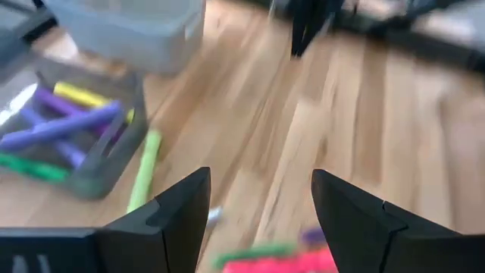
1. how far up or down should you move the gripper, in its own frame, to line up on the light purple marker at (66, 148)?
Down by 45 mm
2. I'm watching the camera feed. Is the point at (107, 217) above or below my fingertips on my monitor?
Below
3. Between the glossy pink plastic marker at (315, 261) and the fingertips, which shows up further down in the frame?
The glossy pink plastic marker at (315, 261)
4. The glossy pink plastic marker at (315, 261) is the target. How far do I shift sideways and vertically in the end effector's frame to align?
Right by 61 mm; down by 142 mm
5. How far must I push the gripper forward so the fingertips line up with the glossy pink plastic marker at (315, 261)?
91 mm
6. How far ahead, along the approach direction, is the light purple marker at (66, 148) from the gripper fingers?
150 mm
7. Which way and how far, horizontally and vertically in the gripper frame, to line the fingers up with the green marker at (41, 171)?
Left by 223 mm; down by 63 mm
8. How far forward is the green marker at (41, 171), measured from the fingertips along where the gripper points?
130 mm
